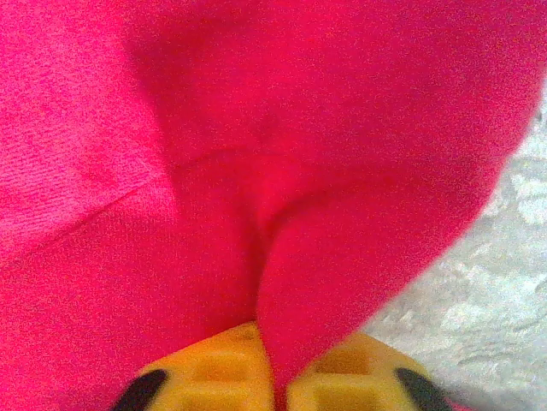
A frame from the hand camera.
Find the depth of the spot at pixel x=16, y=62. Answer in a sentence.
The distance between the lens and the spot at pixel x=16, y=62 is 7.0 centimetres.
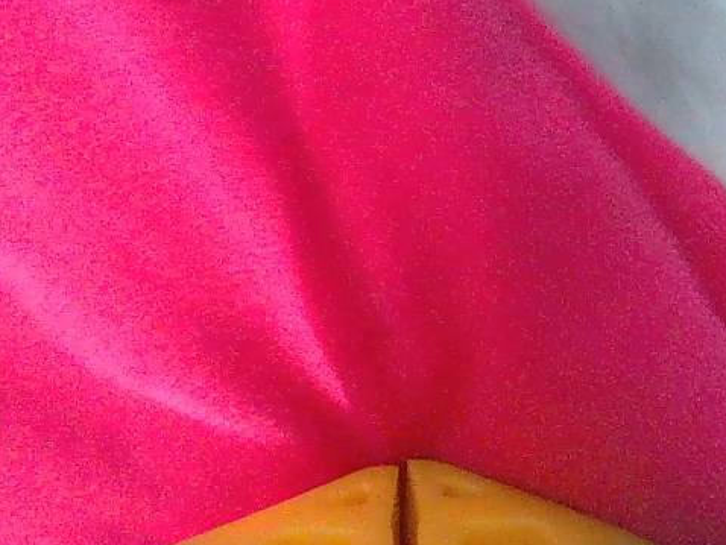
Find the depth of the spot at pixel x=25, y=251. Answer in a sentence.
The distance between the lens and the spot at pixel x=25, y=251 is 8.9 centimetres.
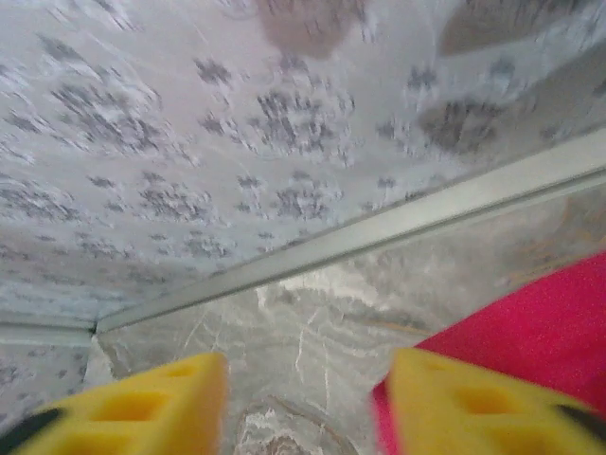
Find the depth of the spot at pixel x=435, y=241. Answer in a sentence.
The distance between the lens and the spot at pixel x=435, y=241 is 21.8 centimetres.
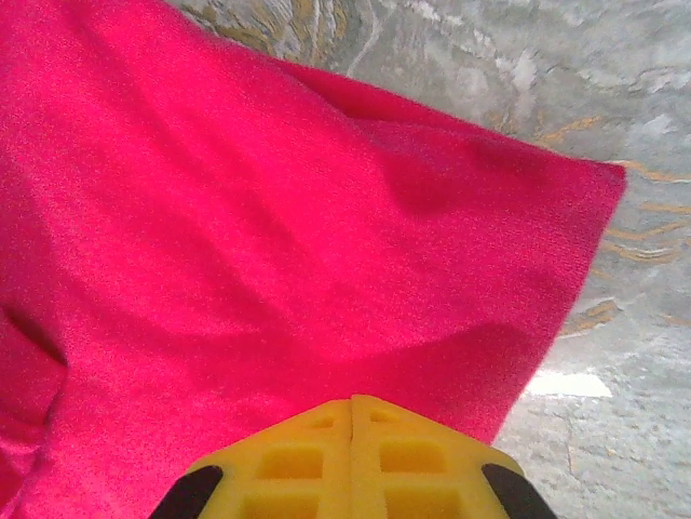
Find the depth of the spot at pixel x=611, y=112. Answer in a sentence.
The distance between the lens and the spot at pixel x=611, y=112 is 10.8 centimetres.
